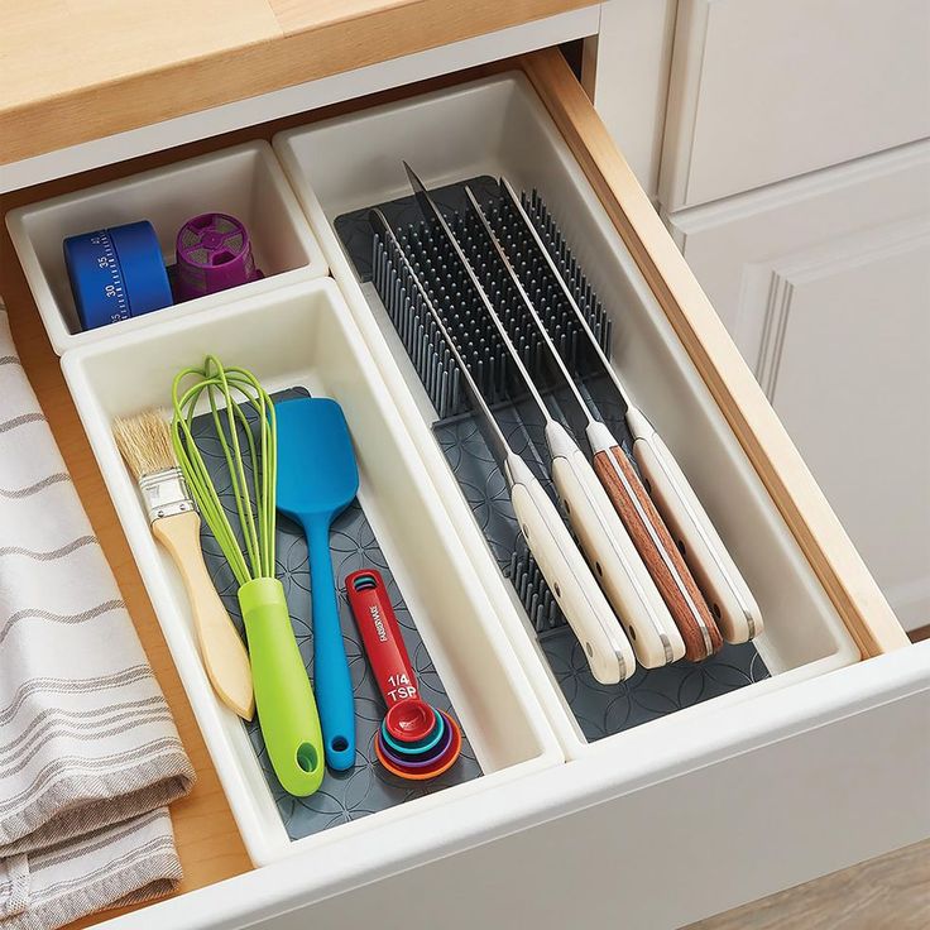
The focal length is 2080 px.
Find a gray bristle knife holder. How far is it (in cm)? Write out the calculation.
Pixel: (521, 416)
Edges: (434, 192), (650, 719)
Apparent span = sqrt((650 - 434)**2 + (719 - 192)**2) = 570 px
True span ~ 31.2 cm
Depth = focal length * true span / apparent span = 2080 * 31.2 / 570 = 113.9 cm
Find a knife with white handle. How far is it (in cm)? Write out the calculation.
Pixel: (594, 501)
Edges: (465, 186), (662, 664)
Apparent span = sqrt((662 - 465)**2 + (664 - 186)**2) = 517 px
True span ~ 25.3 cm
Depth = focal length * true span / apparent span = 2080 * 25.3 / 517 = 101.8 cm
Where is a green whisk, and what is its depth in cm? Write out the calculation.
Pixel: (252, 560)
Edges: (210, 355), (305, 795)
Apparent span = sqrt((305 - 210)**2 + (795 - 355)**2) = 450 px
True span ~ 23.2 cm
Depth = focal length * true span / apparent span = 2080 * 23.2 / 450 = 107.2 cm
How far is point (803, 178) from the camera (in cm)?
129.5
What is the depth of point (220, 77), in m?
1.036
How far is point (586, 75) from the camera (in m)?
1.170
